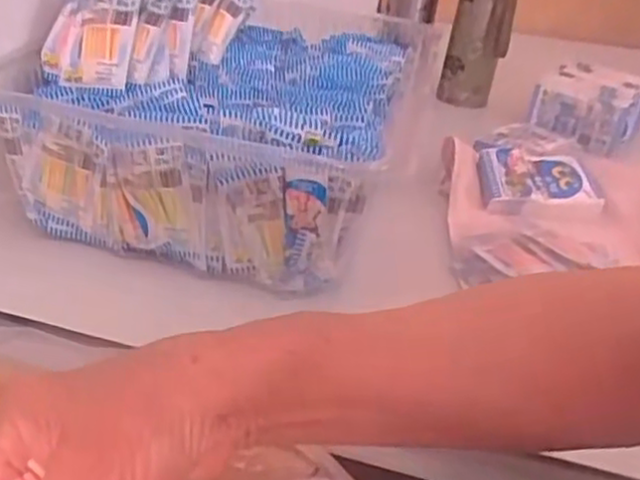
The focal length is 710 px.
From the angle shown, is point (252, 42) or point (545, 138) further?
point (545, 138)

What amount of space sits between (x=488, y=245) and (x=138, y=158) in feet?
0.99

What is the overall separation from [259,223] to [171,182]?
0.241ft

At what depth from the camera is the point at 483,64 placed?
0.96 m

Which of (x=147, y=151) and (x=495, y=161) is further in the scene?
(x=495, y=161)

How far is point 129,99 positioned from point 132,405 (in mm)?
380

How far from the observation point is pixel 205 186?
1.687 feet

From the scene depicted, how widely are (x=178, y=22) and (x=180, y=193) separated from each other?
211 millimetres

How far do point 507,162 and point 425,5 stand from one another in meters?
0.33

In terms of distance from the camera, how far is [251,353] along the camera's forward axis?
264mm

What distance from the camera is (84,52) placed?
0.58 meters

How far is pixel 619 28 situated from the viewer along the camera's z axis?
1.39 meters

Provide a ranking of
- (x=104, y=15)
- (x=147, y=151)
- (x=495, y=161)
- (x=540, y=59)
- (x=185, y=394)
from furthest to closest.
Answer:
(x=540, y=59), (x=495, y=161), (x=104, y=15), (x=147, y=151), (x=185, y=394)

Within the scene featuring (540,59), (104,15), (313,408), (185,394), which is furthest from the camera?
(540,59)

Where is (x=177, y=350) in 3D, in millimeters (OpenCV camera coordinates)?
(-53, 41, 262)

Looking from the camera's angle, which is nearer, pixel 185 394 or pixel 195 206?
pixel 185 394

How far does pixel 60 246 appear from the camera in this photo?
568 millimetres

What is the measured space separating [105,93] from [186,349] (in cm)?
36.8

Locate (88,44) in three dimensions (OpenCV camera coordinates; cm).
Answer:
(-19.7, -16.8, 58.1)

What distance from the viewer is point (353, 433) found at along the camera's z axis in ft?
0.99

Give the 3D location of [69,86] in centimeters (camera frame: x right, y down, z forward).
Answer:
(-21.2, -13.0, 57.3)

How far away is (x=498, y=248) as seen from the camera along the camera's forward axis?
2.030ft

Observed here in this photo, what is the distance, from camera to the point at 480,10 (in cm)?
95.8
